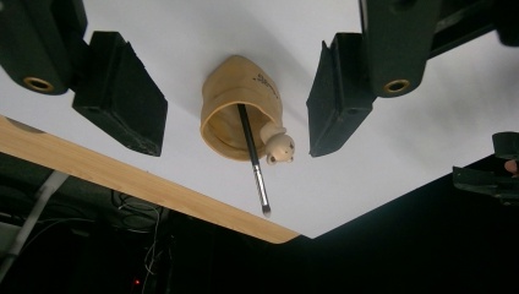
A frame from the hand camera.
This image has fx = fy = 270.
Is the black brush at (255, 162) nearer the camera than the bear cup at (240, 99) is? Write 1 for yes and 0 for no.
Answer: 0
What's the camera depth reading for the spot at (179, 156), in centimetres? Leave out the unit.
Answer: 36.7
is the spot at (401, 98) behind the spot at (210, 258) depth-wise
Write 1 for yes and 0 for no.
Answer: 0
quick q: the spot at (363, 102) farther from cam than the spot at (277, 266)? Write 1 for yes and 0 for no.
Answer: 0
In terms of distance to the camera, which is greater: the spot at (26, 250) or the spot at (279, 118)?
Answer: spot at (26, 250)
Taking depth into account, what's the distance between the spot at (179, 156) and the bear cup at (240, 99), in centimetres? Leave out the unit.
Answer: 18.6
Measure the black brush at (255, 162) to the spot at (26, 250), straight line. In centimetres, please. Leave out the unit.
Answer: 172.5
